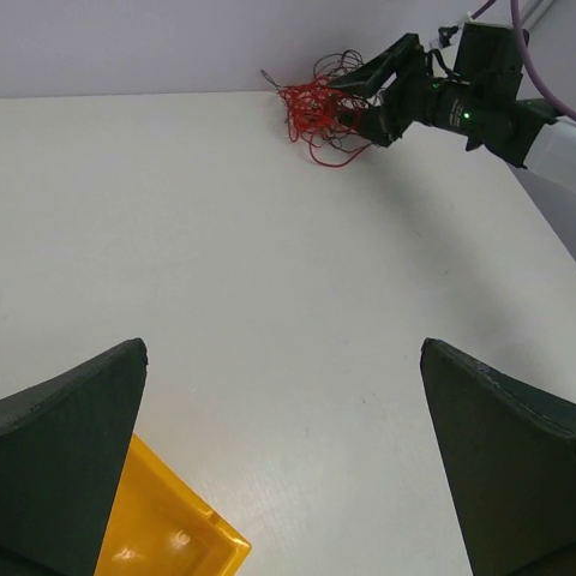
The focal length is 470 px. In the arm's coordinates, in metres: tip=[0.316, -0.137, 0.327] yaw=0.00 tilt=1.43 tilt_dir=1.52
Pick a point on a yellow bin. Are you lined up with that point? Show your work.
Yellow bin: at (162, 531)
Spot straight below the gripper: (165, 484)
Error right in the picture ≈ 0.010 m
Error up in the picture ≈ -0.027 m
Picture right, in the arm's axes = (cos(yaw), sin(yaw)) = (cos(0.00), sin(0.00)) = (1.000, 0.000)
Picture up, in the arm's axes = (-sin(yaw), cos(yaw)) = (0.000, 1.000)
Move = error right × picture right + error up × picture up = 0.010 × (1.000, 0.000) + (-0.027) × (0.000, 1.000) = (0.010, -0.027) m
Goal = tip + move = (0.316, -0.137) + (0.010, -0.027) = (0.326, -0.164) m
Length of the move = √(0.010² + (-0.027)²) = 0.029 m
Lined up (within 0.02 m)? 0.029 ≥ 0.02, so no
